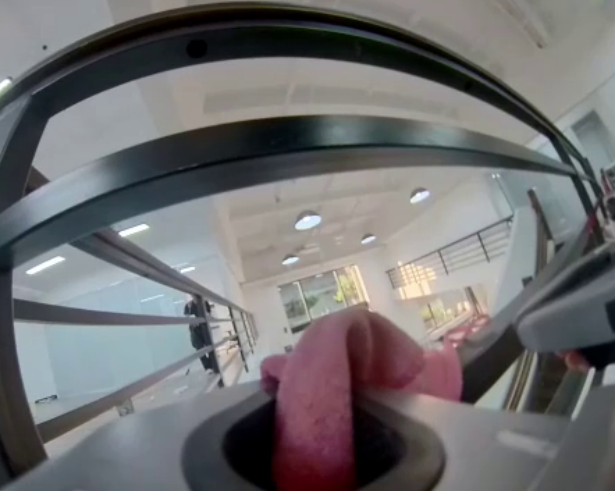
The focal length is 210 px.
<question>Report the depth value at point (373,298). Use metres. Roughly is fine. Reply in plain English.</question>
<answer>Close to 7.1m.</answer>
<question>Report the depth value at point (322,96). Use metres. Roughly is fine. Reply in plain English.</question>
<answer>Close to 2.6m.</answer>
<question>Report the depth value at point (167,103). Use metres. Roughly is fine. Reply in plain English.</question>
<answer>Close to 1.1m.</answer>
